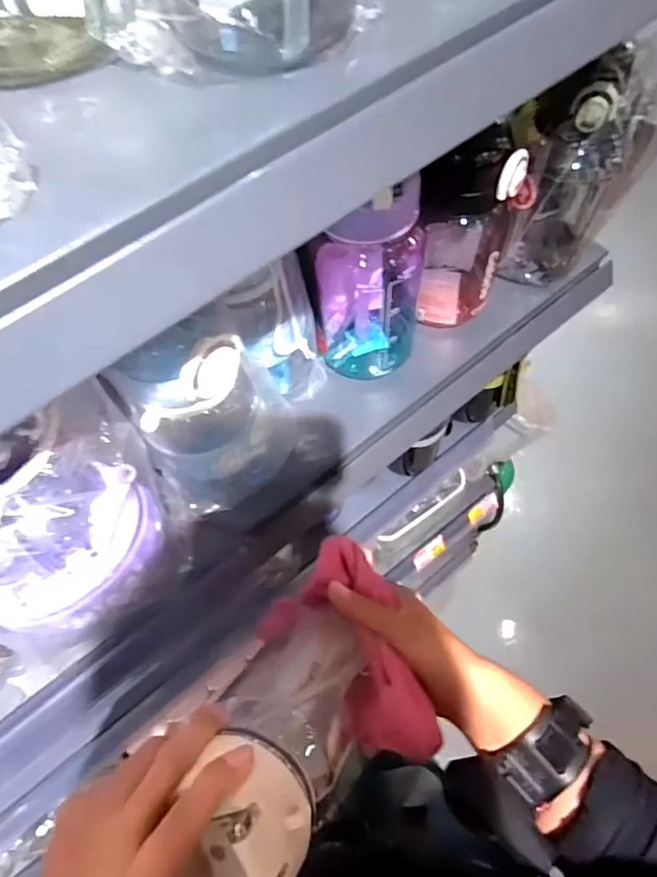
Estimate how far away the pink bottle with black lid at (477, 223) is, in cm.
46.4
